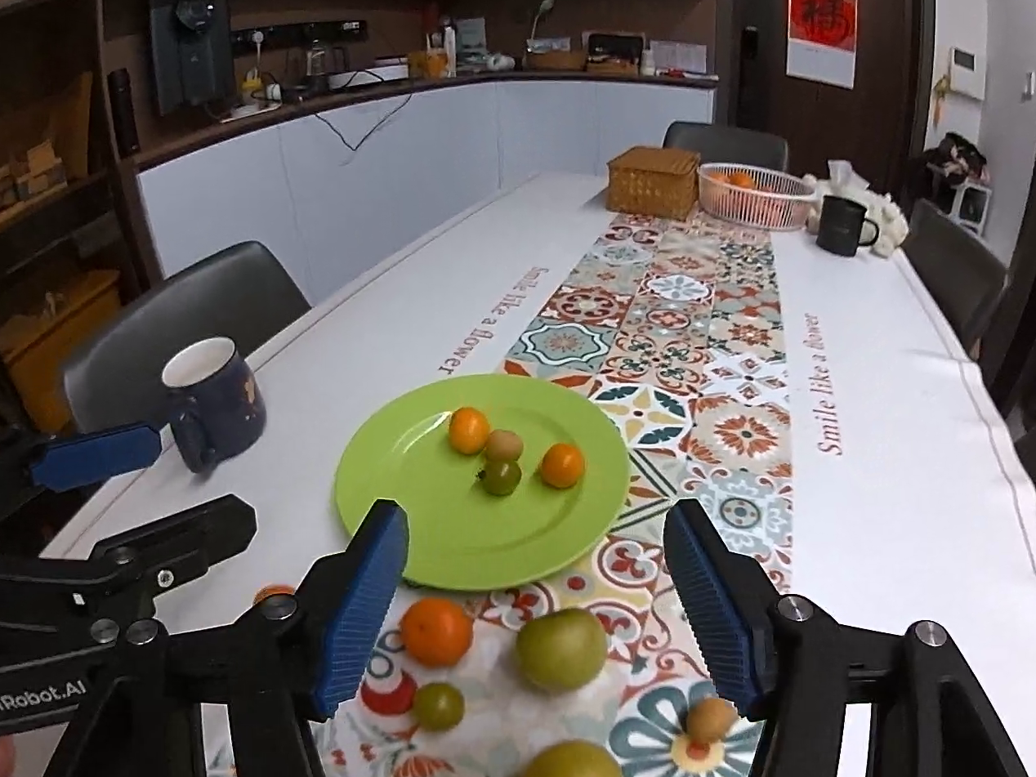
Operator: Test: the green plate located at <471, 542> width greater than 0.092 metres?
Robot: yes
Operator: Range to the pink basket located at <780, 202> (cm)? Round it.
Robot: 82 centimetres
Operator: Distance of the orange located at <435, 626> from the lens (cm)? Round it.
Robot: 25 centimetres
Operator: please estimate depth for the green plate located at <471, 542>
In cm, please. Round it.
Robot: 33 centimetres
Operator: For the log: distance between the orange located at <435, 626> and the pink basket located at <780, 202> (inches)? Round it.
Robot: 35 inches
